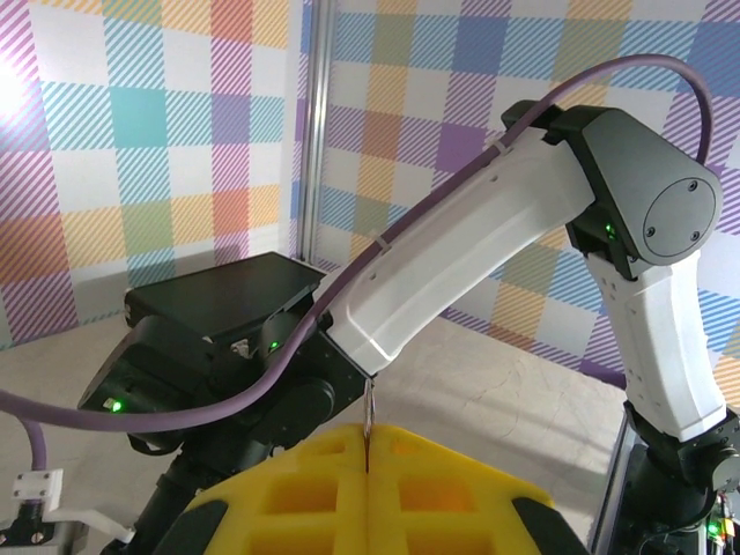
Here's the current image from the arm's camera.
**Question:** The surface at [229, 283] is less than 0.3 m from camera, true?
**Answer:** no

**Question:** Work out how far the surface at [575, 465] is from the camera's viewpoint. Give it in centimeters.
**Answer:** ~53.2 cm

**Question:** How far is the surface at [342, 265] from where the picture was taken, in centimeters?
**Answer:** ~107.5 cm

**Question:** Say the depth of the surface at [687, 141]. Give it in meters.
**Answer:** ~0.642 m

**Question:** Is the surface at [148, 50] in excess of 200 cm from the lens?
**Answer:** no

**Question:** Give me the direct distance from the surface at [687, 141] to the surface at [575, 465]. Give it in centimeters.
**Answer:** ~48.1 cm

